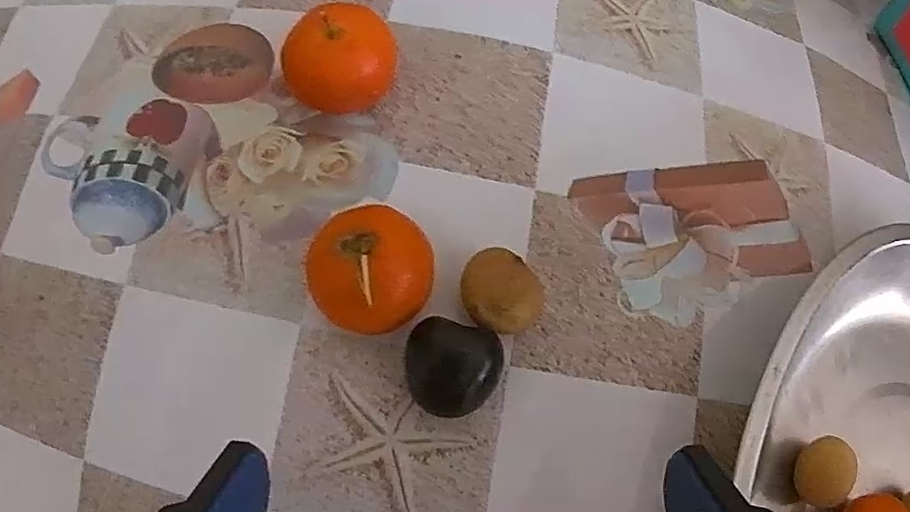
Width of the small brown fruit please.
2.5cm
How far does the camera sit from the small brown fruit?
(A) 51.4cm
(B) 15.4cm
(C) 93.9cm
(D) 28.1cm
B
How far off is the tangerine from whoever took this picture?
(A) 14.0cm
(B) 28.1cm
A
What is the Euclidean distance between the dark plum at (455, 367) and the tangerine at (369, 269)?
(A) 2.2cm
(B) 3.4cm
(C) 5.3cm
B
What is the depth value of the dark plum?
(A) 14.7cm
(B) 3.2cm
(C) 31.5cm
(D) 6.9cm
A
